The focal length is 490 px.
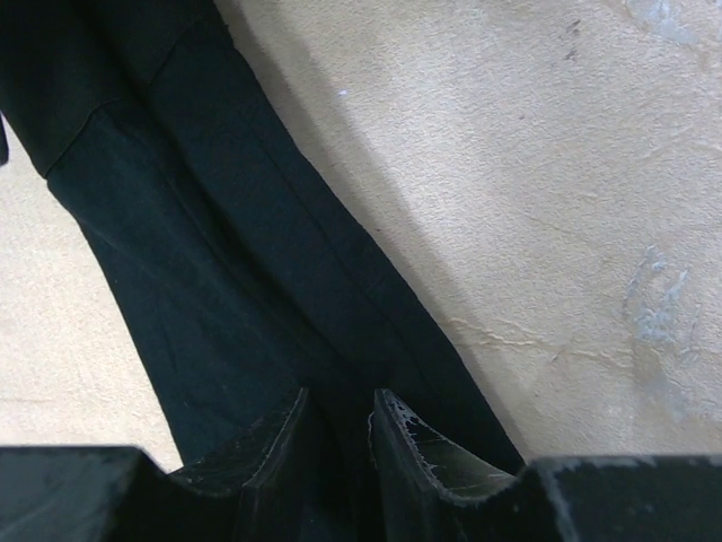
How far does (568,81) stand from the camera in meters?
0.12

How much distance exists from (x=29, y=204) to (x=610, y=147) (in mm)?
218

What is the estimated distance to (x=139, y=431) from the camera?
20.2 centimetres

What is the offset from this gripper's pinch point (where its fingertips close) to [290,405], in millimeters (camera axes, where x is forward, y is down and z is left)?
(-23, -4, 11)

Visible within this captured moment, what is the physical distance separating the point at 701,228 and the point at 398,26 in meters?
0.09

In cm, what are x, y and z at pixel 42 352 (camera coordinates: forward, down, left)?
(21.6, 3.7, 14.5)

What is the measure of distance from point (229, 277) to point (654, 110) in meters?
0.12

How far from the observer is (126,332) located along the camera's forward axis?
194mm

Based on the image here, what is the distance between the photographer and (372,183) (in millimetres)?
147

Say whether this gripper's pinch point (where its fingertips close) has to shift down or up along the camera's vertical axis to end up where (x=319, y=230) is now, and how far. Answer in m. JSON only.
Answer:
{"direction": "up", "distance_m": 0.049}

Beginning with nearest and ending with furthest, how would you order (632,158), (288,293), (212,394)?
1. (632,158)
2. (288,293)
3. (212,394)

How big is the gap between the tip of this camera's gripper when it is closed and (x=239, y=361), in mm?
36

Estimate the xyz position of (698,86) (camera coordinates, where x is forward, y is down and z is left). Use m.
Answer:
(0.115, -0.043, -0.078)

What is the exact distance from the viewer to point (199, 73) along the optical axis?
14.0 centimetres

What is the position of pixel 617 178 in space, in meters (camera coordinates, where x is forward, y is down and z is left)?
(0.124, -0.023, -0.064)

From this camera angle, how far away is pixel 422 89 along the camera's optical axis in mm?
137

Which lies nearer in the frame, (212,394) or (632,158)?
(632,158)

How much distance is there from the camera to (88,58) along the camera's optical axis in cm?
14.0

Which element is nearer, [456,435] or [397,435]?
[397,435]

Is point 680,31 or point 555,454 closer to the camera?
point 680,31

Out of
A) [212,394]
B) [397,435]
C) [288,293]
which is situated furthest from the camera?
[212,394]

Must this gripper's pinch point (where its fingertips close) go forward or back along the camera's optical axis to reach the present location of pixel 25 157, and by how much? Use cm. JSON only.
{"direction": "forward", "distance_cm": 5.3}

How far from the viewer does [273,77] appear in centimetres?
15.3

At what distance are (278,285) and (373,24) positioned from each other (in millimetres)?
79

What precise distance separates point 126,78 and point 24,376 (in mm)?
161

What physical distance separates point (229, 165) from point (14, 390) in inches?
7.06

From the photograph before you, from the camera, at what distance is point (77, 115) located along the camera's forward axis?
14.1 centimetres
